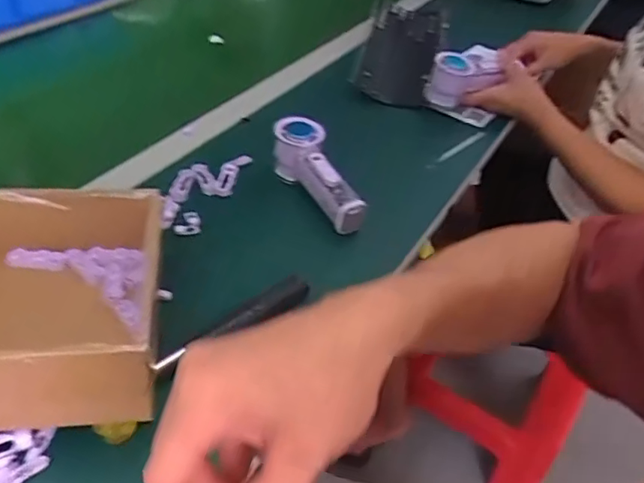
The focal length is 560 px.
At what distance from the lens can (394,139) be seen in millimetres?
805

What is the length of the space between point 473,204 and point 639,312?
58.0cm

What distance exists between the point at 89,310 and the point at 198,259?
0.118 m

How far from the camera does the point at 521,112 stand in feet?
2.633

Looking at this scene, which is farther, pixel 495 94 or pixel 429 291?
pixel 495 94

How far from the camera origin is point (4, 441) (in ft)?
1.236

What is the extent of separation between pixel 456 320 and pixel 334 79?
0.533 m

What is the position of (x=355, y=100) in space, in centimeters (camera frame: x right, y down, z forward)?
(4.6, -19.3, 76.7)

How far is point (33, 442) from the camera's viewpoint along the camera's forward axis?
15.00 inches

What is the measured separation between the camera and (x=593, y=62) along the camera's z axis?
87.5cm

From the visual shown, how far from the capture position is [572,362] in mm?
363

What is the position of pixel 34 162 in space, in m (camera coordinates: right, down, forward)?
(-0.667, -0.184, 1.260)

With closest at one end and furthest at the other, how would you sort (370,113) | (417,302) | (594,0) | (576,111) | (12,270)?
(417,302) → (12,270) → (370,113) → (576,111) → (594,0)

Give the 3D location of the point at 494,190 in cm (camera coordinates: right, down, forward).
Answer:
(26.6, -7.8, 87.6)

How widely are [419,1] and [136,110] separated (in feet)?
2.252

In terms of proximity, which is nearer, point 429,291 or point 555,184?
point 429,291

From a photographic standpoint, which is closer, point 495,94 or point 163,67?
point 495,94

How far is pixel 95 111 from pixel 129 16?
0.275 meters

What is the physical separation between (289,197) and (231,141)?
107mm

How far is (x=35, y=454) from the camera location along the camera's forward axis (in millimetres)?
379

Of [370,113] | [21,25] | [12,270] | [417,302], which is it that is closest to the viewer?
[417,302]

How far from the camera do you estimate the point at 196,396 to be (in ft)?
0.772

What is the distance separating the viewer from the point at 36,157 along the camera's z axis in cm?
125.2
